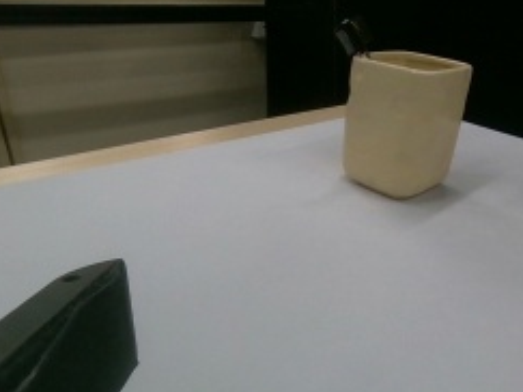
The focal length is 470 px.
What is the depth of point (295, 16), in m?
1.313
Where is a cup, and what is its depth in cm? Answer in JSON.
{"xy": [407, 87], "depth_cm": 35.6}
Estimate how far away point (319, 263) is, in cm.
31.2
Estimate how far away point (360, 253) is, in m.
0.329
